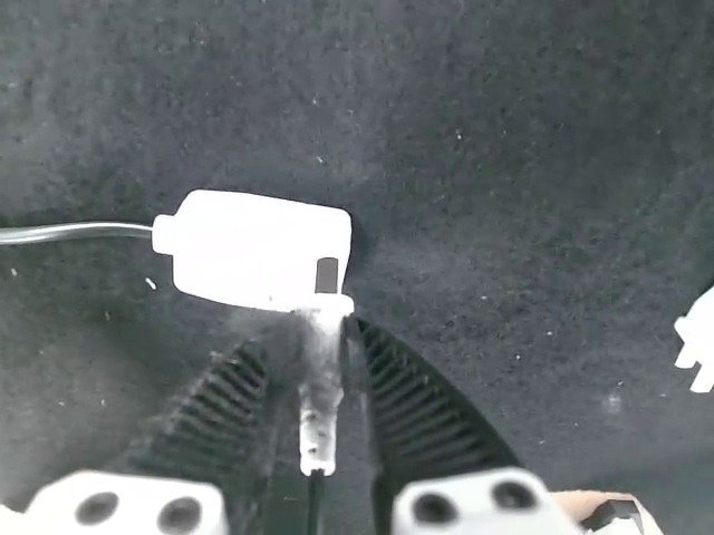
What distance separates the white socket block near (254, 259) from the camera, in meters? Measured from the camera, the white socket block near (254, 259) is 0.14 meters away.
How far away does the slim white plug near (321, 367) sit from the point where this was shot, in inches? The distance between the lens and the slim white plug near (321, 367) is 5 inches.
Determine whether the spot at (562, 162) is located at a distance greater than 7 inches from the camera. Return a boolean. false
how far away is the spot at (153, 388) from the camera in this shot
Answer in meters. Looking through the camera, the spot at (153, 388) is about 0.19 meters away.
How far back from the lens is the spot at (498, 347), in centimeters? In camera coordinates, the spot at (498, 347) has a depth of 18 centimeters.
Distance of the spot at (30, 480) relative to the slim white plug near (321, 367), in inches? The 3D distance between the slim white plug near (321, 367) and the spot at (30, 480) comes to 7 inches.
